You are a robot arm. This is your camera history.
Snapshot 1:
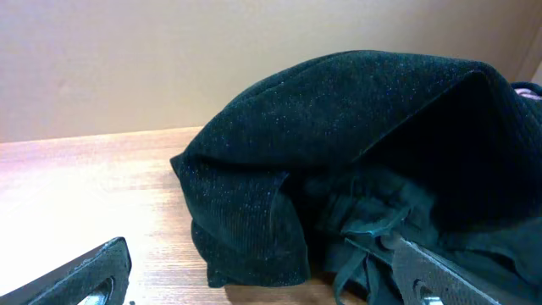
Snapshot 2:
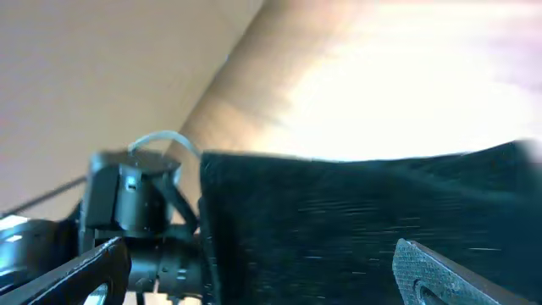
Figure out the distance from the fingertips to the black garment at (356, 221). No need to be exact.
about 186 millimetres
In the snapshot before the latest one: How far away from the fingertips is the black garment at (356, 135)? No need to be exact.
about 109 millimetres
